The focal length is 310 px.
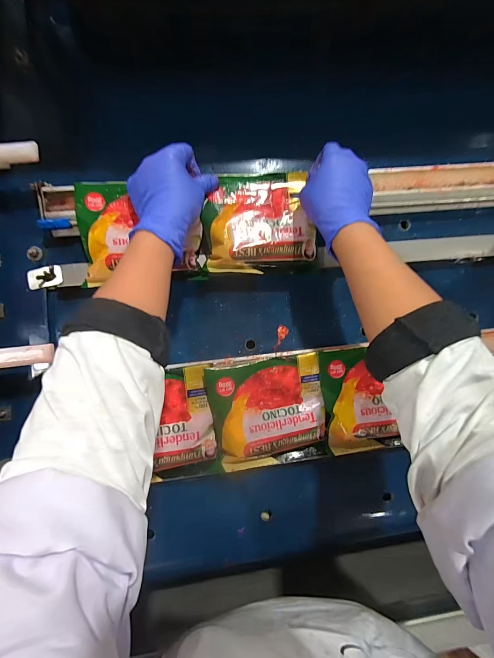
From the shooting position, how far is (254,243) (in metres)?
0.37

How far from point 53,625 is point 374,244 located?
331 mm

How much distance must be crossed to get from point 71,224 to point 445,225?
504 mm

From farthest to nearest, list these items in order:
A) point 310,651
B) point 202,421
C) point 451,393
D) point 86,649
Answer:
1. point 202,421
2. point 451,393
3. point 310,651
4. point 86,649

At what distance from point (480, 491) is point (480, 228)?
42.0 centimetres

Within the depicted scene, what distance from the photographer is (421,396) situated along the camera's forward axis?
23.0 centimetres

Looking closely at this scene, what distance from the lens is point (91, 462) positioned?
0.19m

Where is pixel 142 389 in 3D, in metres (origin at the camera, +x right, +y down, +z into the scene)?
(-0.079, 0.046, 0.231)

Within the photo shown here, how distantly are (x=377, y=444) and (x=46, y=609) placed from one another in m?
0.36

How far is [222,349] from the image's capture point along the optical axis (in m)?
0.40

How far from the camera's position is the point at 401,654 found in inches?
7.51

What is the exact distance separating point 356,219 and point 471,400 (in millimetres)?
190

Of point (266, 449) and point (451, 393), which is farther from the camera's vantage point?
point (266, 449)

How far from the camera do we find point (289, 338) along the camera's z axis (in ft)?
1.33

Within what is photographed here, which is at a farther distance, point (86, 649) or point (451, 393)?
point (451, 393)

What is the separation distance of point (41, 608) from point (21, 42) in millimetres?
605

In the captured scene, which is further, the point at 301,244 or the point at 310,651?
the point at 301,244

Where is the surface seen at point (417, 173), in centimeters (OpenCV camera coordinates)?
(23.3, -21.2, 41.7)

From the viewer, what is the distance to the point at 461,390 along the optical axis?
219 mm

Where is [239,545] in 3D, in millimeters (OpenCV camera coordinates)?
(-10, 276, 390)

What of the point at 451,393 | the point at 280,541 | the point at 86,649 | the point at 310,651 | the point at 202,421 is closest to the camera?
the point at 86,649

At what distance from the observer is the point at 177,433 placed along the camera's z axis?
1.165 ft

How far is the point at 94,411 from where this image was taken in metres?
0.20
